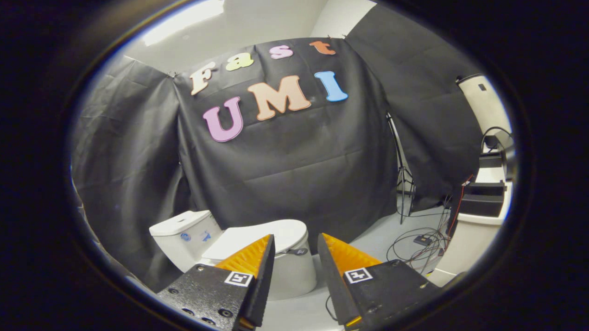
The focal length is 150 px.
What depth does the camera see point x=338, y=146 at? approximately 85.3 cm
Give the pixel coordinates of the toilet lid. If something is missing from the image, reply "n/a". x=284, y=231
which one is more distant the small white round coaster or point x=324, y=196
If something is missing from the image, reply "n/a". n/a
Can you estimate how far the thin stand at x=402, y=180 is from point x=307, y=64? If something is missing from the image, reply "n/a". approximately 133.9 cm
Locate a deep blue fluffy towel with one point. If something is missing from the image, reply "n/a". n/a
